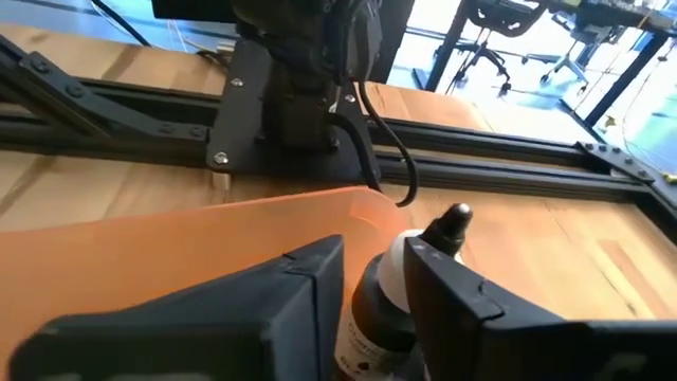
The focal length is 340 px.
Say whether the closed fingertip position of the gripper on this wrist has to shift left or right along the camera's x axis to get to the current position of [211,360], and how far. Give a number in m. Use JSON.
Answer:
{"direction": "left", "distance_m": 0.025}

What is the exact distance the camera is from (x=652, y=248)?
30.9cm

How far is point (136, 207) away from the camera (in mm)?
212

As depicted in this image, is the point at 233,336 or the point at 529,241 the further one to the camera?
the point at 529,241

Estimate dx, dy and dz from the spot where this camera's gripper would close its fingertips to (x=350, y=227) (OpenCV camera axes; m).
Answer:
(-0.008, 0.000, 0.067)

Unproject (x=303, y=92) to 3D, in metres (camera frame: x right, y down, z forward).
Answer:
(-0.027, -0.063, 0.219)

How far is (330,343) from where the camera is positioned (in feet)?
0.27

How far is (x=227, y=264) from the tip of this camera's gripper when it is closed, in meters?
0.09

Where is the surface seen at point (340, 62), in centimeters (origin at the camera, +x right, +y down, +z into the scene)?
(-0.3, -7.2, 19.3)

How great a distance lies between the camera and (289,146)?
0.25 meters

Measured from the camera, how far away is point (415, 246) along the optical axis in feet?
0.31

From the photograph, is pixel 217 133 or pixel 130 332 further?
pixel 217 133

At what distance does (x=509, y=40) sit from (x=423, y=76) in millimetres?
1248

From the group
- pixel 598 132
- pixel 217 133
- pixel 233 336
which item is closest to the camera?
pixel 233 336

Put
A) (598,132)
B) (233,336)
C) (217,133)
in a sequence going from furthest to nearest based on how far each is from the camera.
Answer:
1. (598,132)
2. (217,133)
3. (233,336)

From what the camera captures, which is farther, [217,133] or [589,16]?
[589,16]

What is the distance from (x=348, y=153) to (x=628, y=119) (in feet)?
11.81

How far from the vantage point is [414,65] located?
8.702 ft

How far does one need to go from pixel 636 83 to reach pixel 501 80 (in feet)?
3.35

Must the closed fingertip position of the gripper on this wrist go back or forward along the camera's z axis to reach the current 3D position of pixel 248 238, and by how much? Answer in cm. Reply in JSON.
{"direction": "forward", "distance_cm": 5.8}

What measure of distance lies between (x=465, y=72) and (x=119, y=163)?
303.4 cm

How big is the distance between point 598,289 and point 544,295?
5.3cm

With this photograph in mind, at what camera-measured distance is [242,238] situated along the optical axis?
0.17 m

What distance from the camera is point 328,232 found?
0.17 meters

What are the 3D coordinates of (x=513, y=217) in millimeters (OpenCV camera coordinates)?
(144, 23, 293)

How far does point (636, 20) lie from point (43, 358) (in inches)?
115.57

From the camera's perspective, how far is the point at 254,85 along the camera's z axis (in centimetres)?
28.6
